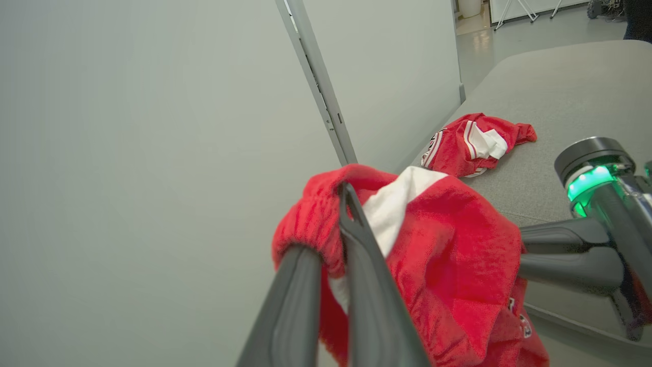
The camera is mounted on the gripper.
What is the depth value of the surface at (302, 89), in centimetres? approx. 70.6 cm
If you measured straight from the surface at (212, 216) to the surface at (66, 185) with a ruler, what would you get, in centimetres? approx. 26.2 cm
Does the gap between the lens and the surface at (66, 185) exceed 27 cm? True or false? true
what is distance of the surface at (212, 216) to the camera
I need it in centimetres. approx. 58.0 cm
